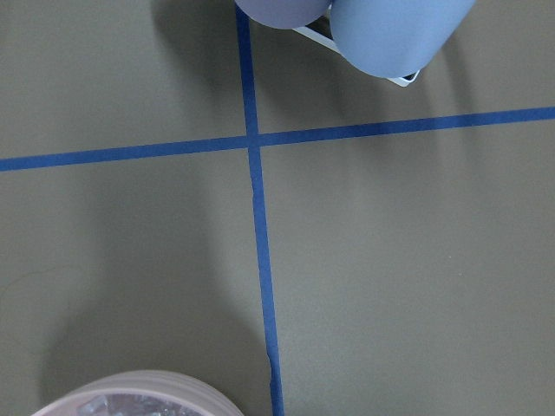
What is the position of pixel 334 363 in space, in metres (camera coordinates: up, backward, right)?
(-0.135, -0.345, 0.048)

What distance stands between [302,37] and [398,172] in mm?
136

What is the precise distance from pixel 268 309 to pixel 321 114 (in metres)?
0.170

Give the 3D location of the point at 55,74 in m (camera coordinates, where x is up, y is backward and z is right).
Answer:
(0.110, -0.330, -0.185)

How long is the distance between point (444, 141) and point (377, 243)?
101 mm

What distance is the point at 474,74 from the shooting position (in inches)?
12.97

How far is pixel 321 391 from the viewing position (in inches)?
13.64

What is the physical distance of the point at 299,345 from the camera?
1.130ft

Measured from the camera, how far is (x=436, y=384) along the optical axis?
0.346 meters

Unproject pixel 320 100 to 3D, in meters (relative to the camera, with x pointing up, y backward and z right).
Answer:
(0.088, -0.331, 0.035)

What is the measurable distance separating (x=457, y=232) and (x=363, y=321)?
0.357 feet

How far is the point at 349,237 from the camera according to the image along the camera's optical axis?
339 mm

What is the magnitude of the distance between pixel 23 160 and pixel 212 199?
0.527 feet

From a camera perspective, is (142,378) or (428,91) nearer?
(142,378)

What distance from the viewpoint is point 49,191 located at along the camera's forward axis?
33.7 cm

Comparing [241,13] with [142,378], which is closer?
[142,378]

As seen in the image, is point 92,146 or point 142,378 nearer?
point 142,378

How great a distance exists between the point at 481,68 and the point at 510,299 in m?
0.195

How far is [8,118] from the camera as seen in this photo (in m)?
0.333

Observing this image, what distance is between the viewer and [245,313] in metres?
0.343

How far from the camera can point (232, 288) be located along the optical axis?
341 millimetres
